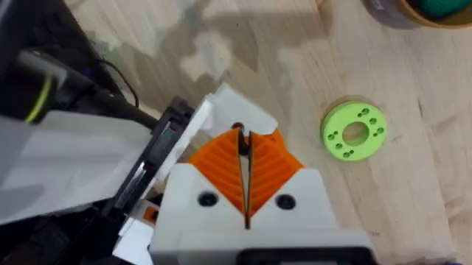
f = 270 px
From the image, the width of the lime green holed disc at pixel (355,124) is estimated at 9cm.
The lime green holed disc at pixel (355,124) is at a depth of 39cm.
